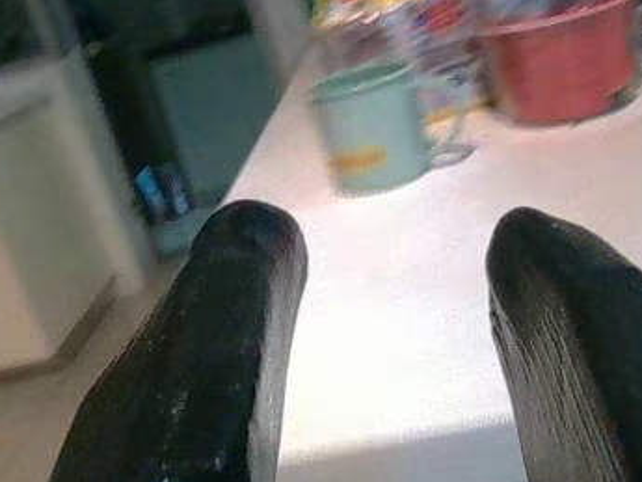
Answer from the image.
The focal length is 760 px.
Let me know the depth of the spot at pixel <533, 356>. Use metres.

0.088 metres

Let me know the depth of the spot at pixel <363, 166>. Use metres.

0.514 metres

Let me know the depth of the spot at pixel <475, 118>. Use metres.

0.615 metres

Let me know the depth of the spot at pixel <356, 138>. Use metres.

0.508 metres

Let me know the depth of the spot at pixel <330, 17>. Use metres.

0.616 metres

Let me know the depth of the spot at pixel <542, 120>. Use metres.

0.543 metres

